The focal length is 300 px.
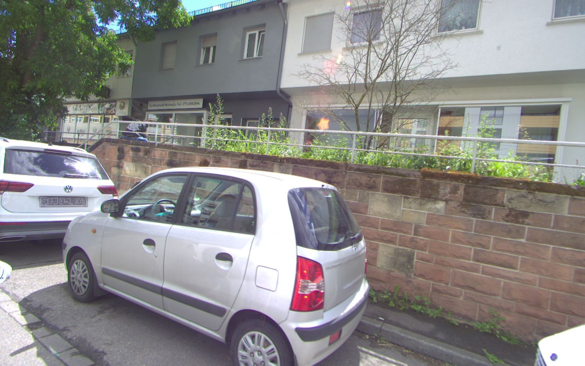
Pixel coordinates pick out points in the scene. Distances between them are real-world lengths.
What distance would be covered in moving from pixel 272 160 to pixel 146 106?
548 inches

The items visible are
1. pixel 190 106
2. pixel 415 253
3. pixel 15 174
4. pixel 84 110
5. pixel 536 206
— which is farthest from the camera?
pixel 84 110

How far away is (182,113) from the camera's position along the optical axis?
45.4 ft

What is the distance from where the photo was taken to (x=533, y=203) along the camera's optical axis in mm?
3176

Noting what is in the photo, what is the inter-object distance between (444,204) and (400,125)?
6.63ft

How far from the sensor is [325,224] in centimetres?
305

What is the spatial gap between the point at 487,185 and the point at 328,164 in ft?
6.37

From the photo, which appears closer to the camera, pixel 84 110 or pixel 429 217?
pixel 429 217

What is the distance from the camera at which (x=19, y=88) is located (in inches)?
435

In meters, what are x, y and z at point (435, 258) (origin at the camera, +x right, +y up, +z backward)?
(1.72, -0.78, -3.64)

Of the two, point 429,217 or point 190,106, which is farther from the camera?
point 190,106

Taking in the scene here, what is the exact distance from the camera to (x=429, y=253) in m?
3.69

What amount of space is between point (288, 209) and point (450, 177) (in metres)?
2.38

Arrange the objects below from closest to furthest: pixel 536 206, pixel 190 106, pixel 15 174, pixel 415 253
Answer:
pixel 536 206, pixel 415 253, pixel 15 174, pixel 190 106

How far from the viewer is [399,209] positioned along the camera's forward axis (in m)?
3.86

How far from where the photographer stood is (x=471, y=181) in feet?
11.4

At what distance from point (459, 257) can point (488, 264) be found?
283mm

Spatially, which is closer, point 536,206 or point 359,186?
point 536,206

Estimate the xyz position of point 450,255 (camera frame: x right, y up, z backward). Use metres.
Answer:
(1.86, -0.73, -3.57)

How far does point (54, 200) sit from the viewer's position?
436cm

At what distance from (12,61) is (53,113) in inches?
85.6

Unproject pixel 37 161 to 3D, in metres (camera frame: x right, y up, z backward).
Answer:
(-3.59, 0.40, -4.21)

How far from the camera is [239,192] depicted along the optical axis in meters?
2.30
